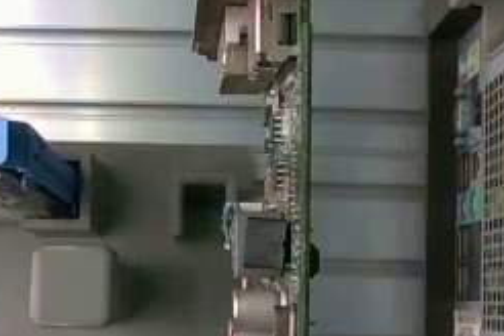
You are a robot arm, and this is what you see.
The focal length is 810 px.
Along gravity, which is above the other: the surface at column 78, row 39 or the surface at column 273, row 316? surface at column 273, row 316
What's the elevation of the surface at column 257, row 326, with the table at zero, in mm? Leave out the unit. 267
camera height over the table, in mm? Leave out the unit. 415
